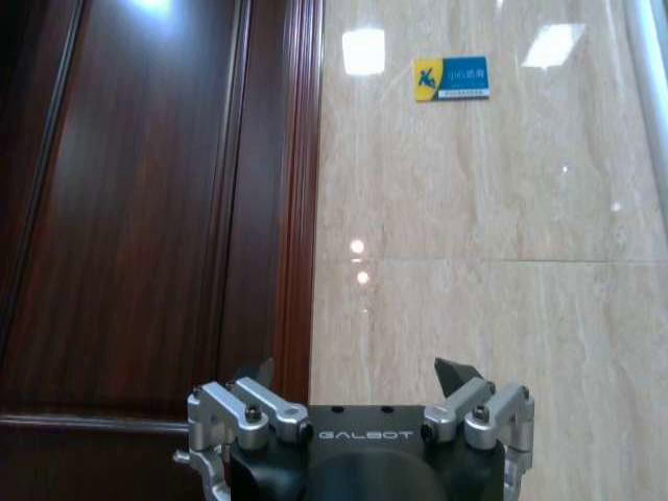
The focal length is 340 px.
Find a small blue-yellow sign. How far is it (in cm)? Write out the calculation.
Location: (446, 78)
Opposite edges: (414, 80), (487, 77)
Span in pixels = sqrt((487 - 414)^2 + (80 - 77)^2) = 73 px
Physical span: about 12.7 cm
Depth = focal length * physical span / span in pixels = 340 * 12.7 / 73 = 59.2 cm
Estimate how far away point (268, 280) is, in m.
0.652
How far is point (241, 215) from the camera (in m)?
0.689
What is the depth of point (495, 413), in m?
0.133
